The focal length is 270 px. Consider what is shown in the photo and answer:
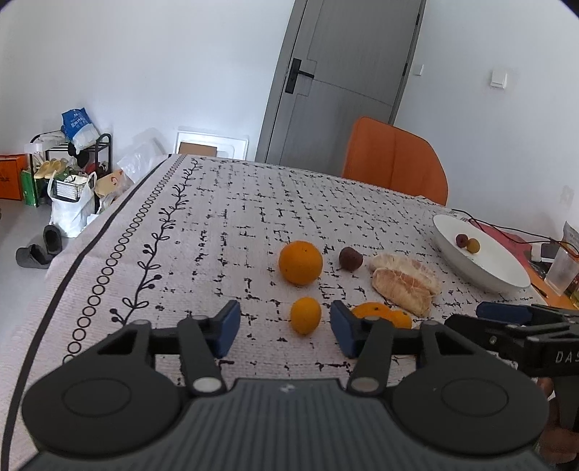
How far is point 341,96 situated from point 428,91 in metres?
0.573

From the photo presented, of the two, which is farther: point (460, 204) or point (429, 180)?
point (460, 204)

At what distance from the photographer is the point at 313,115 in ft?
5.216

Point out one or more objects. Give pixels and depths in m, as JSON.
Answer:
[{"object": "small orange", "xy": [306, 315], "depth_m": 0.183}]

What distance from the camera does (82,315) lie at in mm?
142

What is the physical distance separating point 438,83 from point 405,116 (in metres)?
0.355

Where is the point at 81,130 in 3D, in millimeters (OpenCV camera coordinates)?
(-1248, -672, 1174)

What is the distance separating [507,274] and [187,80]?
5.737 feet

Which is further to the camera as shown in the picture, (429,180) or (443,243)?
(429,180)

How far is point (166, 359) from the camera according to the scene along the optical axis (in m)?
0.138

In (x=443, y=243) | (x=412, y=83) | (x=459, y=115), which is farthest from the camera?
(x=412, y=83)

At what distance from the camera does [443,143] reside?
1.228 meters

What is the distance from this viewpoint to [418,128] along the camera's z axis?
4.678 feet

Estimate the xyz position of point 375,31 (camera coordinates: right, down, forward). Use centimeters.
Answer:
(58.5, -139.2, 130.8)

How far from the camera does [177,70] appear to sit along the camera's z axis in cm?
130.4

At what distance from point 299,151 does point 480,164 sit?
1118mm

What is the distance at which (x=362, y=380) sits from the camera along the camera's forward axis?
61mm

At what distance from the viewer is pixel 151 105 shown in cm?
138.1
